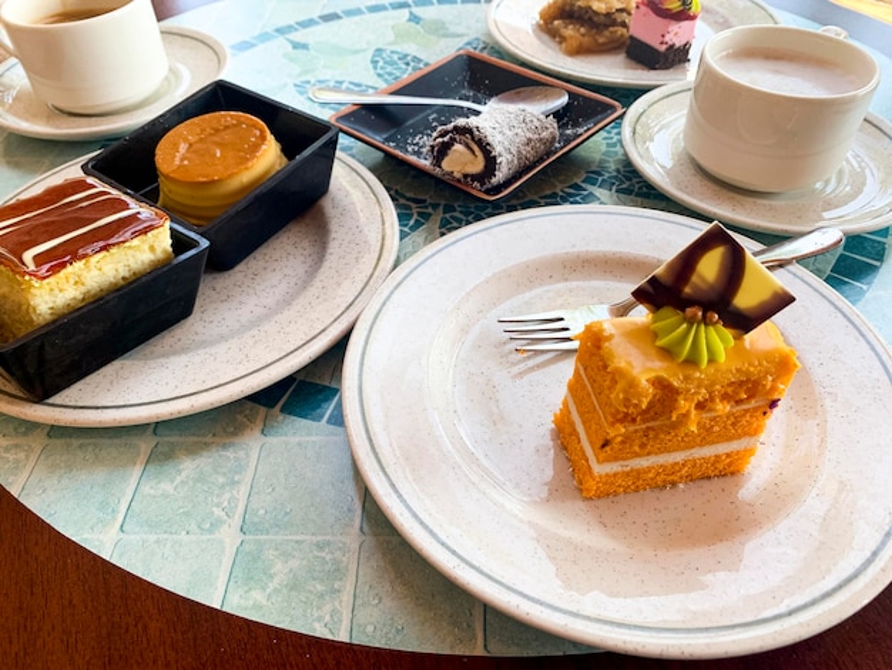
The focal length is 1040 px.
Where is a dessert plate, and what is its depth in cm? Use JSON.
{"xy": [476, 89], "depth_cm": 61.2}
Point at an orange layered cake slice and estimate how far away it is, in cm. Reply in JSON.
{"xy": [680, 375], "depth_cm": 38.3}
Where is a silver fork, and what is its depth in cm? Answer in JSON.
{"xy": [579, 317], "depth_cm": 46.6}
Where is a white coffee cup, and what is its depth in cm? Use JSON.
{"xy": [777, 106], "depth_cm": 48.0}
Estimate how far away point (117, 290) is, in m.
0.427
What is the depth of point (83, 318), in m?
0.415
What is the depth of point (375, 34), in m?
0.672
